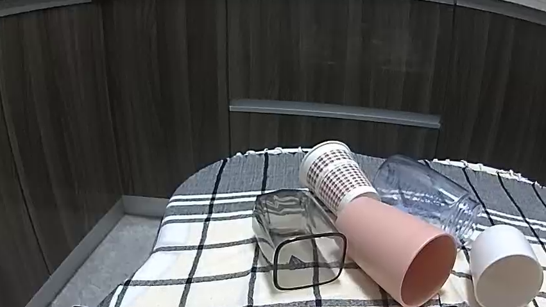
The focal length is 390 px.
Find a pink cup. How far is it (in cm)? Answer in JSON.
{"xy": [395, 247], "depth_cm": 31.3}
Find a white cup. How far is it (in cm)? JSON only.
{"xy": [505, 267], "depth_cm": 29.4}
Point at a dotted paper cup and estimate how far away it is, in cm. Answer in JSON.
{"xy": [331, 172], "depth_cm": 45.4}
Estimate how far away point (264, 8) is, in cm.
94.5
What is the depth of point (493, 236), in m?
0.325
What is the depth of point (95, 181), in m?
1.125
